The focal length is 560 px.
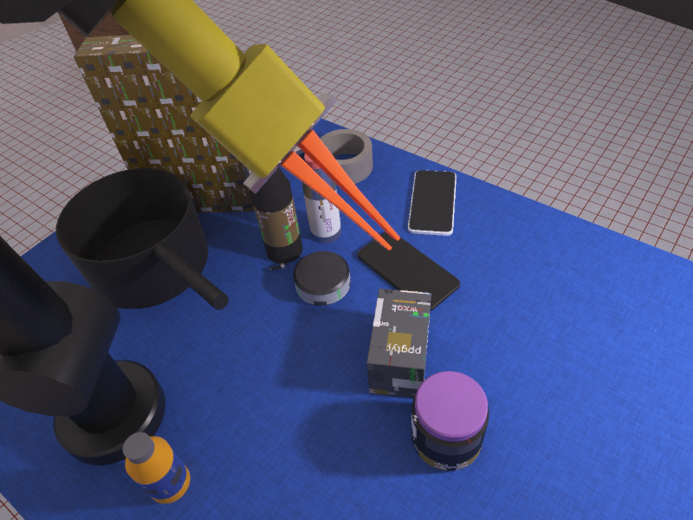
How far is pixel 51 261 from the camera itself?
37.39 inches

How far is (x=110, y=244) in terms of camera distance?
0.959 meters

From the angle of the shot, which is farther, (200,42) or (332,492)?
(332,492)

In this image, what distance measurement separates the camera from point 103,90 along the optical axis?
2.668 feet

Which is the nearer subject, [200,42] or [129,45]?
[200,42]

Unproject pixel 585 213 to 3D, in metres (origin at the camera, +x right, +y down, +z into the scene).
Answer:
(0.835, -0.162, 1.972)

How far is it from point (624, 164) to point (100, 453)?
2.054m

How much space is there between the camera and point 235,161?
2.975 ft

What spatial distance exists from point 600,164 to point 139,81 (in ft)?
6.009

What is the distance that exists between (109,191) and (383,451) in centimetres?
59.8

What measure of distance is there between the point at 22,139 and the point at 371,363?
2.457 m

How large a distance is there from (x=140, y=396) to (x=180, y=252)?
0.218m

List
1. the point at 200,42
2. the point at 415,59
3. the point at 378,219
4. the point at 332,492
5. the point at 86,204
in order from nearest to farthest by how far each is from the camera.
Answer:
1. the point at 200,42
2. the point at 378,219
3. the point at 332,492
4. the point at 86,204
5. the point at 415,59

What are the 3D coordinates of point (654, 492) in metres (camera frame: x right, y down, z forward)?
(0.349, 0.264, 0.639)

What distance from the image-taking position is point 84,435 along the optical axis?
0.701 m

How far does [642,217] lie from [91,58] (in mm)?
1803

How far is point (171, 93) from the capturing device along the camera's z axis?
32.02 inches

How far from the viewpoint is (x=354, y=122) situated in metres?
2.420

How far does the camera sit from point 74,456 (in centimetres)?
70.2

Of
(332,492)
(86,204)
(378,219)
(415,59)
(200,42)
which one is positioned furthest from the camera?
(415,59)

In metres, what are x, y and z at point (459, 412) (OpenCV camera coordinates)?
(0.124, 0.168, 0.619)

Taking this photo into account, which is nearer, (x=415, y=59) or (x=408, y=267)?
(x=408, y=267)

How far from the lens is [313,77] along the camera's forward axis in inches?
105.39
